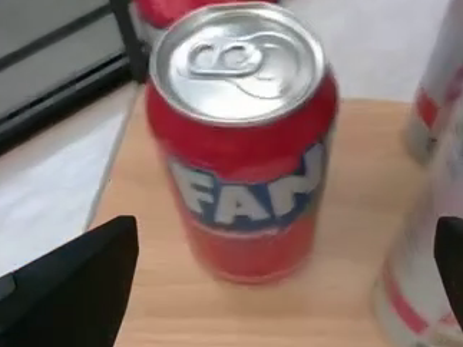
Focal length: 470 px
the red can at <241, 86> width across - 5.4cm
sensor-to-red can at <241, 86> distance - 13.9cm
